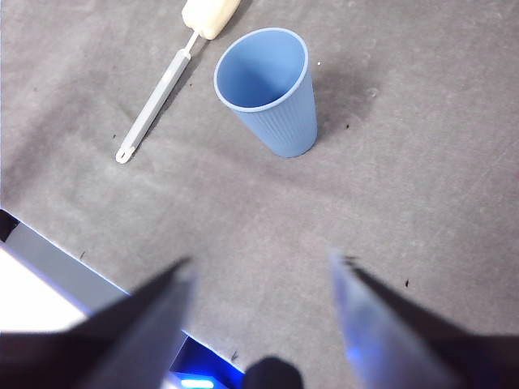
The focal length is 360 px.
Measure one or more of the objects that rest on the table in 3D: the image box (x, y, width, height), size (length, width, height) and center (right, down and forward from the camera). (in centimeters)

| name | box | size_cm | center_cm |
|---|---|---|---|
| blue plastic cup | [214, 28, 103, 129] | [8.2, 7.9, 10.5] | [1.7, -8.6, 34.7] |

